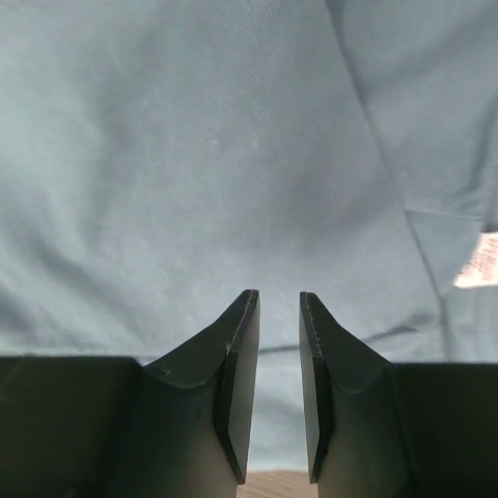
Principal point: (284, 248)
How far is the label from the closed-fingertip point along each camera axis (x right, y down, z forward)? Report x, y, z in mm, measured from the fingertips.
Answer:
(97, -8, 41)
